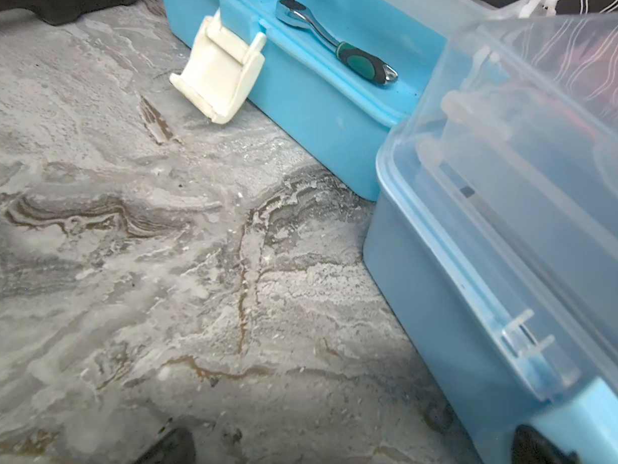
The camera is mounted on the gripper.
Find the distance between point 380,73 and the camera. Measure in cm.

Around 27.1 cm.

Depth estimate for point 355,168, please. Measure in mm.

I'd say 203 mm.

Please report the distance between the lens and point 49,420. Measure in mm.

Estimated at 147 mm.

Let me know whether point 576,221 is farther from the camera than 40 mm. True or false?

True.

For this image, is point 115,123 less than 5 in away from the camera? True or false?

False.

